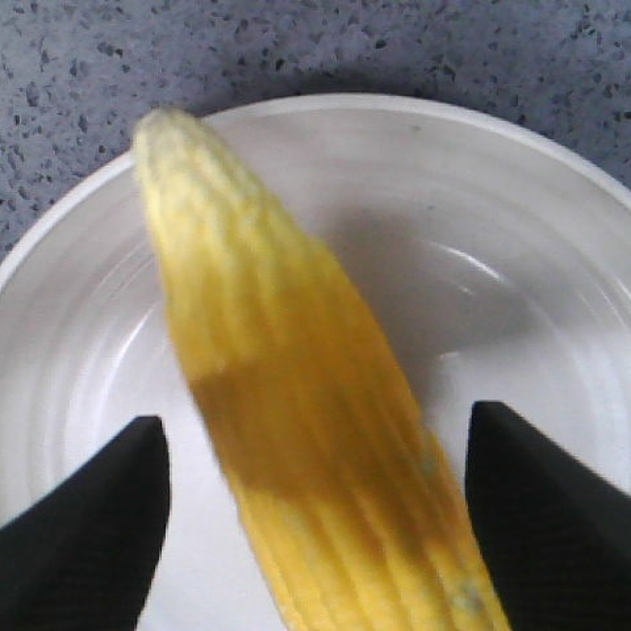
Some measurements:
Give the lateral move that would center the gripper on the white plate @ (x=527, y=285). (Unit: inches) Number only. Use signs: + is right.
2.1

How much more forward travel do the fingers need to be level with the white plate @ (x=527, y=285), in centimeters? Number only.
4.8

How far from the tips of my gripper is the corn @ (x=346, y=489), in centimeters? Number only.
0.9

